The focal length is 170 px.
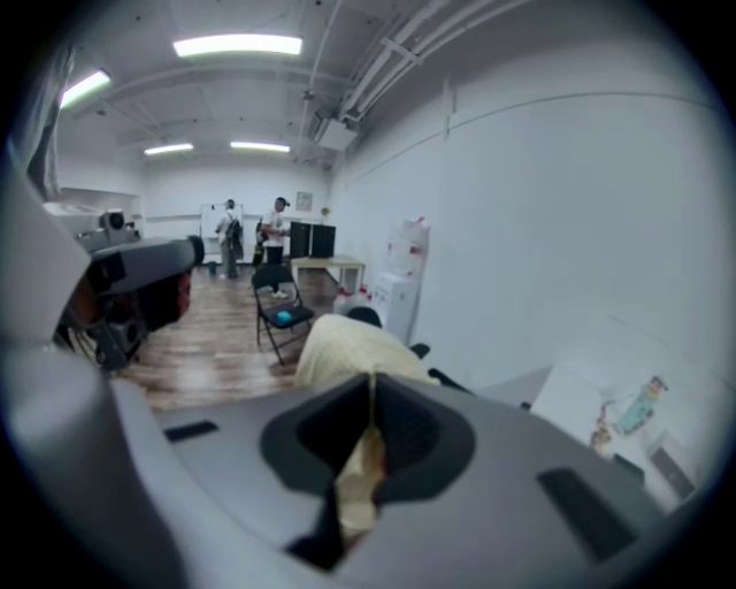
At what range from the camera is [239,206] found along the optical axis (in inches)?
148.79

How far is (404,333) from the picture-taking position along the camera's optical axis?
1586 mm

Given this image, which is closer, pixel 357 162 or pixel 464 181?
pixel 464 181

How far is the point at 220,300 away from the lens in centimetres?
229.4

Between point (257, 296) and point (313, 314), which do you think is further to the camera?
point (313, 314)

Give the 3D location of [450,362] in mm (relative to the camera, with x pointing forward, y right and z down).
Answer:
(1185, 577, 565)

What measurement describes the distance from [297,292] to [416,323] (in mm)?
1307

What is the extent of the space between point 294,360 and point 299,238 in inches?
59.91

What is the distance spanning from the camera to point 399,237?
1.35 m

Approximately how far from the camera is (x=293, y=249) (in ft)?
6.88

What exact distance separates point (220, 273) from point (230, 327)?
9.562 ft

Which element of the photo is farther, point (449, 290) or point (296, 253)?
point (296, 253)

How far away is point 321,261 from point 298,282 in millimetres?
1661

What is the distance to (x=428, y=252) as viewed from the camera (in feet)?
4.58

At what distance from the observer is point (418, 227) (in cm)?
133.3

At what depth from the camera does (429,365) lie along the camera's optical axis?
1.38 metres

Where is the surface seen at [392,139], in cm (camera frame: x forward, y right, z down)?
(178.8, 23.8, -188.8)
